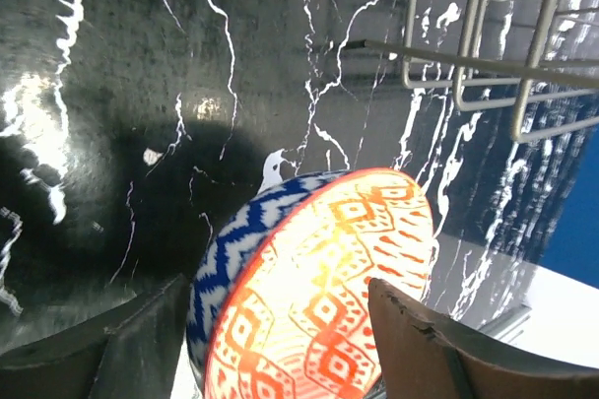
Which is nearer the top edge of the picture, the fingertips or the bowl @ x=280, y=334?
The fingertips.
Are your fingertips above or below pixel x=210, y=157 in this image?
Below.
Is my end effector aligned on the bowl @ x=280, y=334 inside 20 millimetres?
No.
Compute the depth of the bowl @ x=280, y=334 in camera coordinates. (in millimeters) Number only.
184
